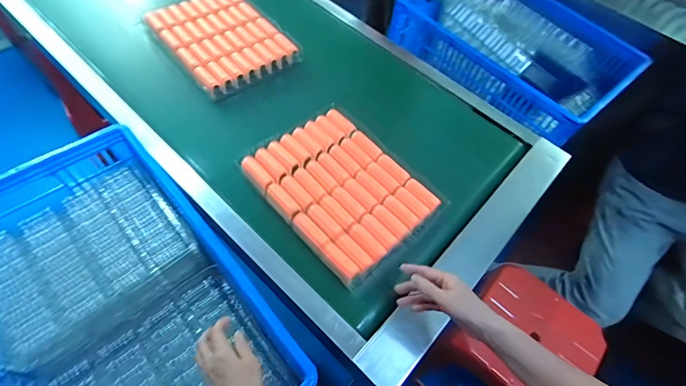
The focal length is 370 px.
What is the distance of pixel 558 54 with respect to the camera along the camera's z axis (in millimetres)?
1071

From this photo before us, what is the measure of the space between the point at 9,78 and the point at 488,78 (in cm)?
235.4

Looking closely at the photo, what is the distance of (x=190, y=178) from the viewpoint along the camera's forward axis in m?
0.73

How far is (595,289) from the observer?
40.94 inches

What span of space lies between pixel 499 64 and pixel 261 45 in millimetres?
631

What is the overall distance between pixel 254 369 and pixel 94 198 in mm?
548

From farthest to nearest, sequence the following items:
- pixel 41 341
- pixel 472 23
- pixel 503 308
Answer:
1. pixel 472 23
2. pixel 503 308
3. pixel 41 341

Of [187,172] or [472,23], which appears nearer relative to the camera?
[187,172]

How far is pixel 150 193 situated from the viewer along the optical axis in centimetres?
80.7

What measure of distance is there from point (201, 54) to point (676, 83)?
124.6cm

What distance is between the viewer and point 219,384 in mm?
480

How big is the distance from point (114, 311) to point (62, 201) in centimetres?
25.6

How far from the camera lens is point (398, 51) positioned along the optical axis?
39.59 inches

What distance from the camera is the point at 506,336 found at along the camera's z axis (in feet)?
1.58

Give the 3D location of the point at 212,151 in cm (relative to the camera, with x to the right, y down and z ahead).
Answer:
(-27.8, -8.7, 78.3)

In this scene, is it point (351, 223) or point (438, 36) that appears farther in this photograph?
point (438, 36)

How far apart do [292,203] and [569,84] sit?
3.214 feet

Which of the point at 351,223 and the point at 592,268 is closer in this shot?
the point at 351,223

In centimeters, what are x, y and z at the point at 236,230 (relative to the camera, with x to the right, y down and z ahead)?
(-20.0, 7.0, 68.8)

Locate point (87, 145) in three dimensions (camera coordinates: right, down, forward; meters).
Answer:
(-0.529, -0.097, 0.759)

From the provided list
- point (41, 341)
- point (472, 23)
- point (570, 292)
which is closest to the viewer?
point (41, 341)

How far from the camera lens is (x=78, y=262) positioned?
0.70 m

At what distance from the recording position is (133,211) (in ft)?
2.53
